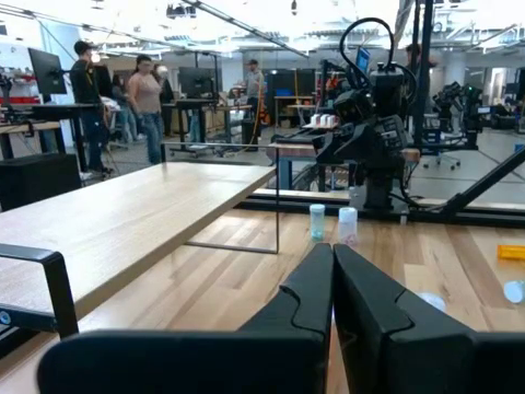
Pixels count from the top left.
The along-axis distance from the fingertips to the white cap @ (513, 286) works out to 29 centimeters.
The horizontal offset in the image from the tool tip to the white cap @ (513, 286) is 26 centimeters to the right.
